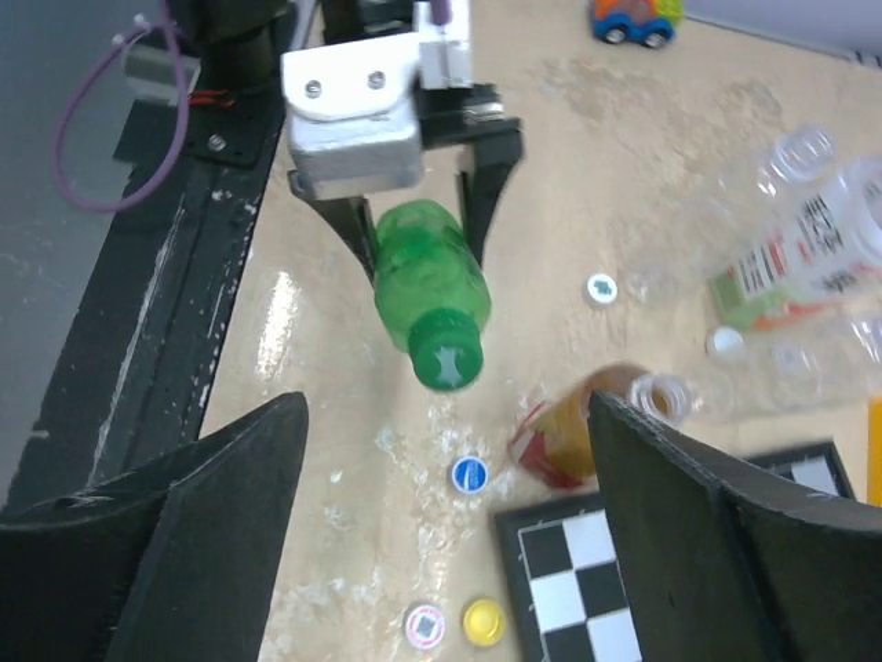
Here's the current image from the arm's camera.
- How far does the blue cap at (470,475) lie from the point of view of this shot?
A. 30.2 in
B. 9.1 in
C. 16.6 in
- C
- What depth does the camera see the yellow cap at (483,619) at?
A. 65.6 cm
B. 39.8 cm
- B
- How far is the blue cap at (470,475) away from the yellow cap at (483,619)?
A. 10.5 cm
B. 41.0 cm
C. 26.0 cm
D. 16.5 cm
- A
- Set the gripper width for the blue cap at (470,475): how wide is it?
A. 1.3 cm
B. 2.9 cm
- B
